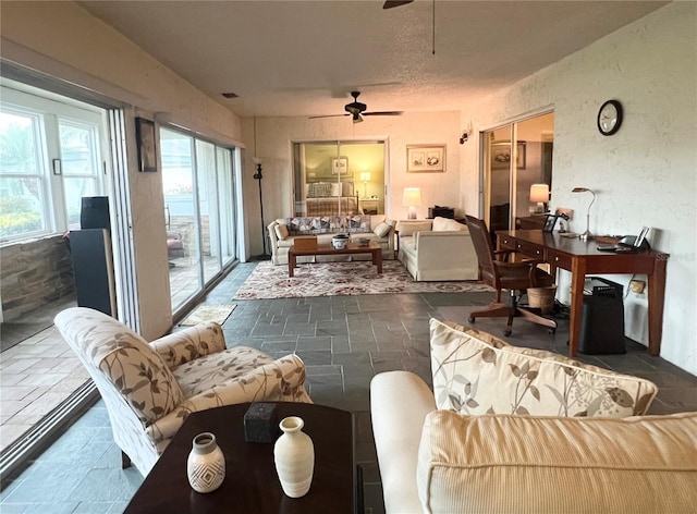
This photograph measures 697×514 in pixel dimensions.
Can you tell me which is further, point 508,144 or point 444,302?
point 508,144

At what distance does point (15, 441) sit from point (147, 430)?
4.50 ft

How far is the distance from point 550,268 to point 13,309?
548 cm

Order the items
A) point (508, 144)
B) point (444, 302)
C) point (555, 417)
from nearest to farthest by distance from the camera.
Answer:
point (555, 417), point (444, 302), point (508, 144)

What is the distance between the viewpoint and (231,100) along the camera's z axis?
630 cm

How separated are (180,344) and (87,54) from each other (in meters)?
2.01

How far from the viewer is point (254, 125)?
8.02m

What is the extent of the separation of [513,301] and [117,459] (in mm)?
3201

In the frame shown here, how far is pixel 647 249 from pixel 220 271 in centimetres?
535

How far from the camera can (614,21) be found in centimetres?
340

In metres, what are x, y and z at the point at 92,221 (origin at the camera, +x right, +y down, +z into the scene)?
(-2.04, -0.28, 3.55)

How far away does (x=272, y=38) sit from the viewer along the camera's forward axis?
11.8 feet

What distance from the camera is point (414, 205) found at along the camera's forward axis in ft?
25.6

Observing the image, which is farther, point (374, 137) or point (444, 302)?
point (374, 137)

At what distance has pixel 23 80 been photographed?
237cm

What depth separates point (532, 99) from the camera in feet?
17.1

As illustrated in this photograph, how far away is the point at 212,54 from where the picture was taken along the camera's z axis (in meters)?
4.00

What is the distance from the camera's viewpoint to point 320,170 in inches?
328

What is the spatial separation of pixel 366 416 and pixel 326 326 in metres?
1.68

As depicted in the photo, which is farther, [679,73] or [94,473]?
[679,73]

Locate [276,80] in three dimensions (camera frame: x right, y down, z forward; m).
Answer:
(-0.83, -2.02, 5.09)

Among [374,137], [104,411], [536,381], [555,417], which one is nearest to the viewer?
[555,417]

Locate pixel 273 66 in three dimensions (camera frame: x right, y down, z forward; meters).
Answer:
(-0.76, -1.93, 4.51)
